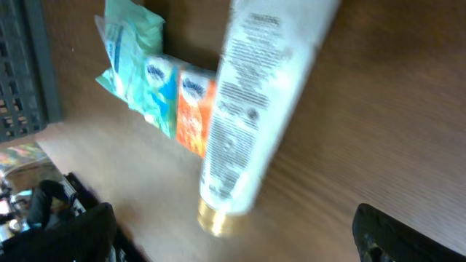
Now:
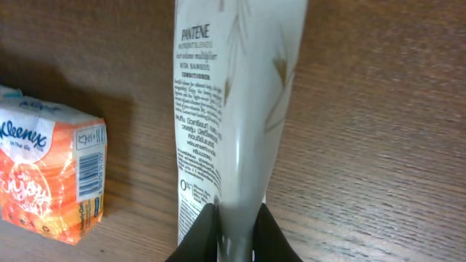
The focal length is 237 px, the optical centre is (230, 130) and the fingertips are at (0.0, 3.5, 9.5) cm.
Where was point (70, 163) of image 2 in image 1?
[212, 105]
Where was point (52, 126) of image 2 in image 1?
[207, 82]
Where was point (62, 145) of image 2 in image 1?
[209, 94]
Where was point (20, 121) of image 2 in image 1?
[192, 78]
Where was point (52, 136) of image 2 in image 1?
[207, 88]
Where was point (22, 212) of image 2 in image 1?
[186, 136]
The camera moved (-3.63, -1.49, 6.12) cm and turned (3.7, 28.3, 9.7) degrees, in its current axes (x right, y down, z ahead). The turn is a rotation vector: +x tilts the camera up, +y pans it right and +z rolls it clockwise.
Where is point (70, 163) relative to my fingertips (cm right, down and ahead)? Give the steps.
Same point in image 1: (212, 105)
Lens distortion: small
With the camera's turn undone = (212, 105) rotated by (-3.7, -28.3, -9.7) degrees = (76, 133)
Parallax in y = 133 − 163 = -30 px
Pixels from centre = 133 − 130 = 3 px
Depth = (focal length × move down − pixels from centre × move ahead) / parallax = (237 × (-1.49) − 3 × 6.12) / (-30) = (-353.13 − 18.36) / (-30) = -371.49 / (-30) = 12.4 cm
Right of the camera = (x − centre x) × depth / focal length = (70 − 230) × 12.4 / 237 = -8.4 cm
Down from the camera = (y − centre y) × depth / focal length = (163 − 130) × 12.4 / 237 = 1.7 cm
Offset = (right, down, depth) − fingertips = (-8.4, 1.7, 12.4) − (0.0, 3.5, 9.5) = (-8.4, -1.8, 2.9) cm
Is that point where the fingertips would close? no
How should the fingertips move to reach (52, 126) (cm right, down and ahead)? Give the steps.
Same point in image 1: (207, 82)
Lens distortion: small
With the camera's turn undone = (207, 82) rotated by (-3.7, -28.3, -9.7) degrees = (64, 107)
Parallax in y = 107 − 126 = -19 px
Pixels from centre = 107 − 130 = -23 px
Depth = (focal length × move down − pixels from centre × move ahead) / parallax = (237 × (-1.49) − (-23) × 6.12) / (-19) = (-353.13 − (-140.76)) / (-19) = -212.37 / (-19) = 11.2 cm
Right of the camera = (x − centre x) × depth / focal length = (52 − 230) × 11.2 / 237 = -8.4 cm
Down from the camera = (y − centre y) × depth / focal length = (126 − 130) × 11.2 / 237 = -0.2 cm
Offset = (right, down, depth) − fingertips = (-8.4, -0.2, 11.2) − (0.0, 3.5, 9.5) = (-8.4, -3.7, 1.7) cm
Is that point where the fingertips would close? no
